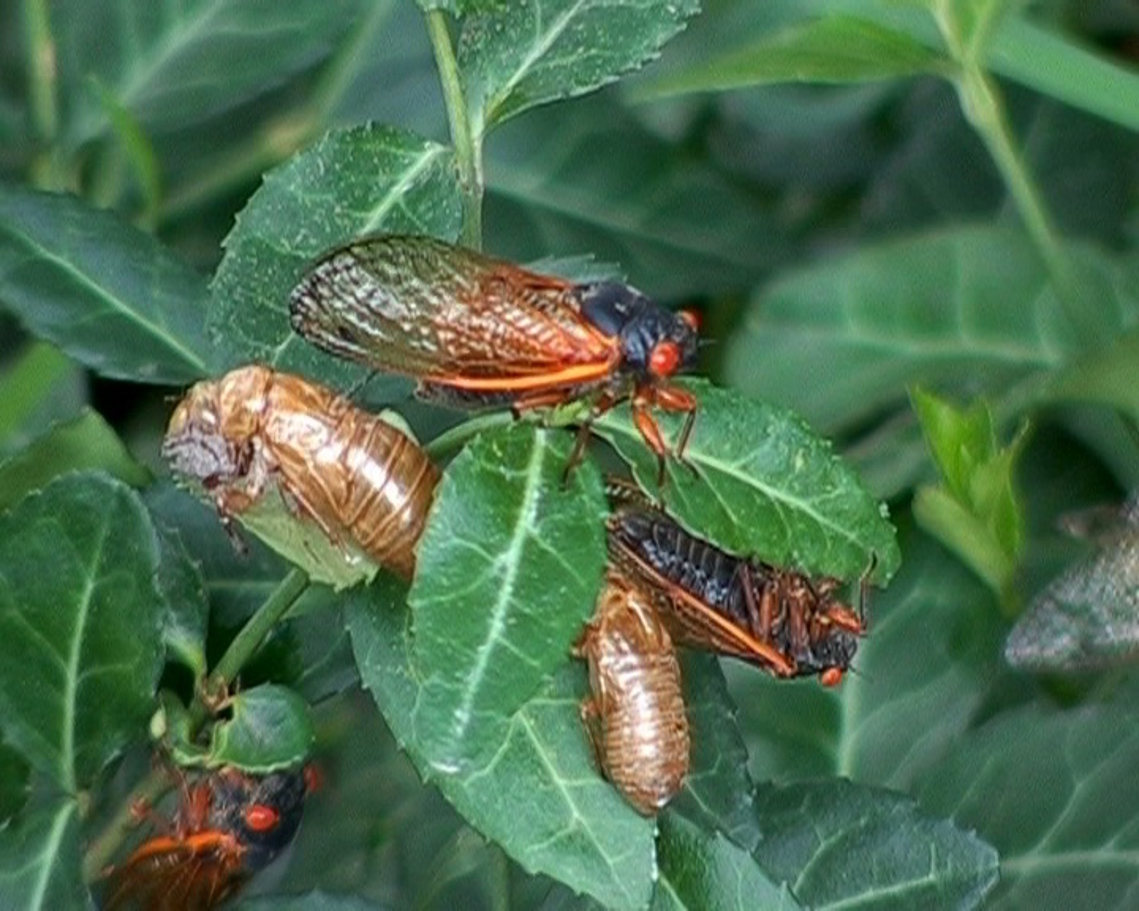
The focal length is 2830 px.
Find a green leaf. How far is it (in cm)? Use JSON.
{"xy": [502, 585], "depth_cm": 26.0}
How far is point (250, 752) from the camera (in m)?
0.274
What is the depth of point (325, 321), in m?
0.277
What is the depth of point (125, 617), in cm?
28.1
